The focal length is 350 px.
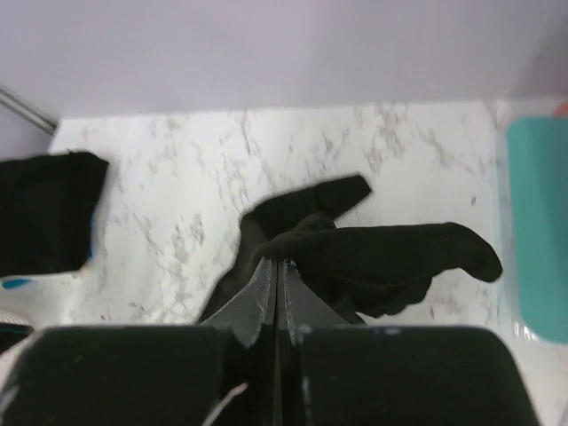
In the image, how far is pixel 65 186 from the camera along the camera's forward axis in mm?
629

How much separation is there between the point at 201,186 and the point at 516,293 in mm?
519

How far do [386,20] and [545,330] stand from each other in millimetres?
421

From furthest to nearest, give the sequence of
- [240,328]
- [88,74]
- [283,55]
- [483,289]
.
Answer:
[88,74] > [283,55] > [483,289] > [240,328]

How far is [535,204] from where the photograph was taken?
444 millimetres

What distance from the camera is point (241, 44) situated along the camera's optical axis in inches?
20.52

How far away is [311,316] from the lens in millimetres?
82

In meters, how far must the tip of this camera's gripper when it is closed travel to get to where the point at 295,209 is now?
0.388

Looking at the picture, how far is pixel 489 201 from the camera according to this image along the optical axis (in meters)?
0.498

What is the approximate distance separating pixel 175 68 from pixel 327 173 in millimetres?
317

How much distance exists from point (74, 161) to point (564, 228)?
78.6cm

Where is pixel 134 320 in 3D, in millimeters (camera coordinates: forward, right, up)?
(585, -251, -182)

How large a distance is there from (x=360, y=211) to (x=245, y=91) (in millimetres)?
300

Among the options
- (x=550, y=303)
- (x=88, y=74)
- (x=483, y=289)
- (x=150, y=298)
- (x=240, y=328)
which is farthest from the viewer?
(x=88, y=74)

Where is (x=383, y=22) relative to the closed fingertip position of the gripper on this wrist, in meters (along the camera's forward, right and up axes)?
(0.298, 0.134, 0.269)

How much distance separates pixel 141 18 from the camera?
0.500 m

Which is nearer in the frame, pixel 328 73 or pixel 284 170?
pixel 328 73

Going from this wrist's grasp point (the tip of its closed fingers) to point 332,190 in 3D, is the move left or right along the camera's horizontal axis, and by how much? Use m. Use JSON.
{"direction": "right", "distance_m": 0.080}

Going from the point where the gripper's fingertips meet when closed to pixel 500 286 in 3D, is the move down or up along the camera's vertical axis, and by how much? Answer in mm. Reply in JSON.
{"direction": "down", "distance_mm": 75}

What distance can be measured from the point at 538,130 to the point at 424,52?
0.623 ft

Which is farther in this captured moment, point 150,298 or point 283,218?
point 150,298

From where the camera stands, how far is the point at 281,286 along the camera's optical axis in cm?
10.6

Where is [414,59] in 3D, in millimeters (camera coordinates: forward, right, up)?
(498, 192, 223)

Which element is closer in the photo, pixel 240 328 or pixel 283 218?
pixel 240 328

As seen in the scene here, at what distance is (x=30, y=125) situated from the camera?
0.803m

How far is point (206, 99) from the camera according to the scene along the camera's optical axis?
0.668 m

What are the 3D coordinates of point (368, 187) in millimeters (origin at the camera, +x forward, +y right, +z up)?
(546, 136, 41)
